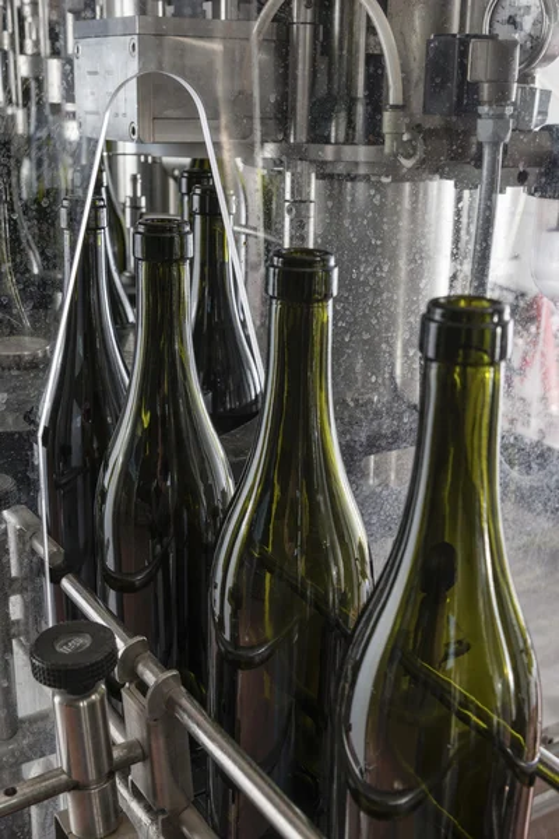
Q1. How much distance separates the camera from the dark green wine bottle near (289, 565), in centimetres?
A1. 62.9 cm

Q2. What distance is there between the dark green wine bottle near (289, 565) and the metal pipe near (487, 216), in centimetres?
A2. 21.8 cm

